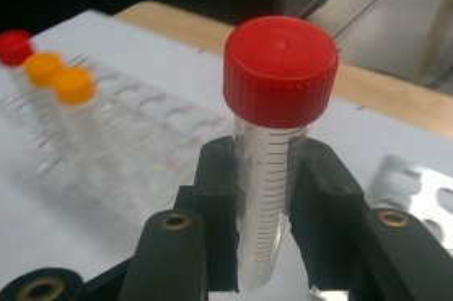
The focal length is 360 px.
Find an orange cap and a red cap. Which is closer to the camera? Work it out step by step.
Orange cap: pixel (44, 64), depth: about 19.1 cm
Red cap: pixel (279, 52), depth: about 5.6 cm
Compare the depths: 5.6 < 19.1
Closer to the camera: red cap
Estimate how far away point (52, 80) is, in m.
0.182
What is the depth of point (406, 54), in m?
1.734
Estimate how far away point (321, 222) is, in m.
0.076
